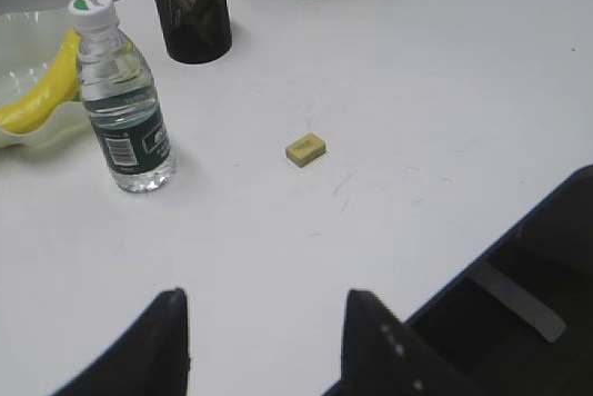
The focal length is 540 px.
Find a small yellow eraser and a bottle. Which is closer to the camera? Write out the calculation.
Small yellow eraser: pixel (309, 147), depth ~ 49.4 cm
Bottle: pixel (116, 85), depth ~ 41.0 cm
Comparison: 41.0 < 49.4
Closer to the camera: bottle
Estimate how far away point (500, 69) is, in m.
0.56
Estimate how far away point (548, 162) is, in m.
0.47
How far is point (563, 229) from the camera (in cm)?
114.7
